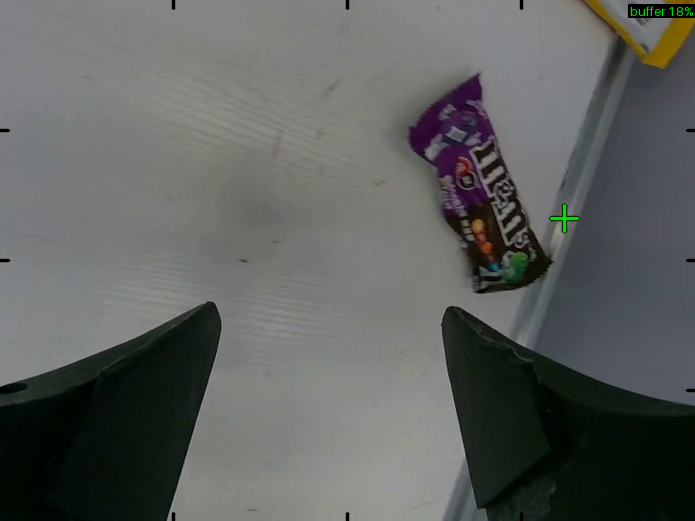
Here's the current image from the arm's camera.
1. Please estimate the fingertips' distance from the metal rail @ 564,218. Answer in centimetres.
22.2
